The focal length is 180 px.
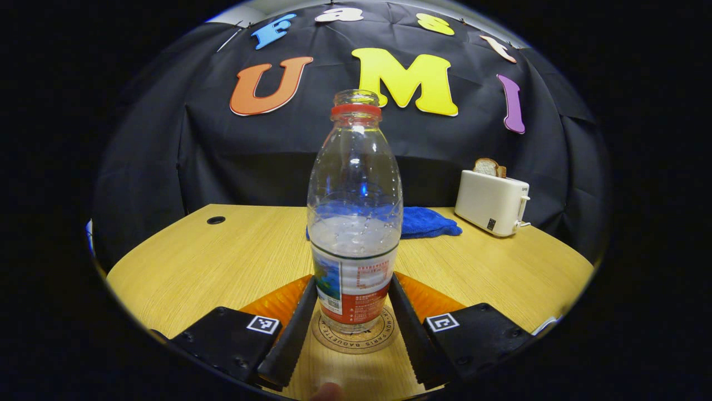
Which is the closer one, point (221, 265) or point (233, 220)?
point (221, 265)

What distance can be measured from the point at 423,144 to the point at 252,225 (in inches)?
19.43

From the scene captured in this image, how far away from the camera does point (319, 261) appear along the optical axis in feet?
0.341

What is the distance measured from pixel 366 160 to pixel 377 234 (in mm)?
44

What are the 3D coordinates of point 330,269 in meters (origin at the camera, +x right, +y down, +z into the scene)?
(-0.015, 0.045, 0.100)

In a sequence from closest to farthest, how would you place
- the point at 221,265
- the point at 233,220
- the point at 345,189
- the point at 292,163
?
the point at 345,189 < the point at 221,265 < the point at 233,220 < the point at 292,163

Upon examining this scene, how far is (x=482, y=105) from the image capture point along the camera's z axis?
0.415 meters

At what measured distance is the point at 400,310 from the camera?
9.7 centimetres

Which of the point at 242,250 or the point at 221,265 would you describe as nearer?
the point at 221,265

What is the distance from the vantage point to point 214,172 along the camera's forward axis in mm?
462

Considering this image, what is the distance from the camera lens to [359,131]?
92 millimetres

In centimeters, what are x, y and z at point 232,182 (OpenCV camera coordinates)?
(-39.7, -8.0, 47.6)

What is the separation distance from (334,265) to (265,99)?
579 millimetres

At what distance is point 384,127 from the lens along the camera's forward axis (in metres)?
0.427

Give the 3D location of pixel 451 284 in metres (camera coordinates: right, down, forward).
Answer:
(0.131, 0.123, 0.192)

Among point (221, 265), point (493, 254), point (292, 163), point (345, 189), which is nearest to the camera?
point (345, 189)

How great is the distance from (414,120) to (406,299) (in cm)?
48.8

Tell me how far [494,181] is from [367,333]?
418mm

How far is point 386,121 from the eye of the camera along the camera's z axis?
42.3 cm

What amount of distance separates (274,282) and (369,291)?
0.152 metres

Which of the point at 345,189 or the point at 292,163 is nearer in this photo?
the point at 345,189

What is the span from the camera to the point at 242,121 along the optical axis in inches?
16.42

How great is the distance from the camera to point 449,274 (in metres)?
0.217
